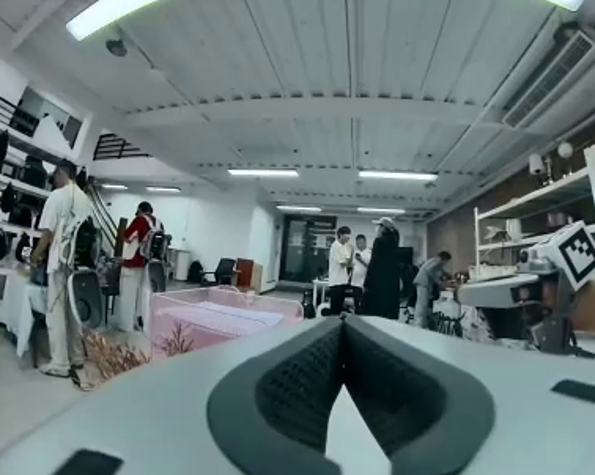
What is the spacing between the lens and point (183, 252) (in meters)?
5.664

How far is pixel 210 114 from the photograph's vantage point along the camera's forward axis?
2601 millimetres

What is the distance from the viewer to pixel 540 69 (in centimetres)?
105.9

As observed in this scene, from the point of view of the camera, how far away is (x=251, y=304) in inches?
28.27

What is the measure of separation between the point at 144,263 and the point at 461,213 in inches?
213.36

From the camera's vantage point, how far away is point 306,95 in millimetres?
2279

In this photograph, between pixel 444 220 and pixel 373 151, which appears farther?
pixel 444 220

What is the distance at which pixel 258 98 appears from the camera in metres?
2.438

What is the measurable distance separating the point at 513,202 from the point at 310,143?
282.0cm

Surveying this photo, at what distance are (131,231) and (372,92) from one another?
319.8cm

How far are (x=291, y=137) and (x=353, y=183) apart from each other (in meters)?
1.744

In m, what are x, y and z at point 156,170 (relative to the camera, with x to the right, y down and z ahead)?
(-3.196, -1.402, 4.961)

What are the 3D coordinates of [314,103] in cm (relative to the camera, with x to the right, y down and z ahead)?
(13.8, -142.5, 227.4)

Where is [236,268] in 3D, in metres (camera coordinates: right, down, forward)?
(-1.346, 0.687, 5.339)

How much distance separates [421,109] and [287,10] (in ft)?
5.217

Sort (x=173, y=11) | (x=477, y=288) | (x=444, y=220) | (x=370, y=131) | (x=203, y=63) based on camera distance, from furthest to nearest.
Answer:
(x=444, y=220), (x=370, y=131), (x=203, y=63), (x=173, y=11), (x=477, y=288)

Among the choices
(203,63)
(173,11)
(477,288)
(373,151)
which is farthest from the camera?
(373,151)

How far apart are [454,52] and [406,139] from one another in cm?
153.5

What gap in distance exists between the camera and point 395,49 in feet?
4.757

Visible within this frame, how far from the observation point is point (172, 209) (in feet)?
18.268

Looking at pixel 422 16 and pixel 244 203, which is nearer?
pixel 422 16

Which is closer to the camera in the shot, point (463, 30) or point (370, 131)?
point (463, 30)

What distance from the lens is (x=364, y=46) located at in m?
1.501
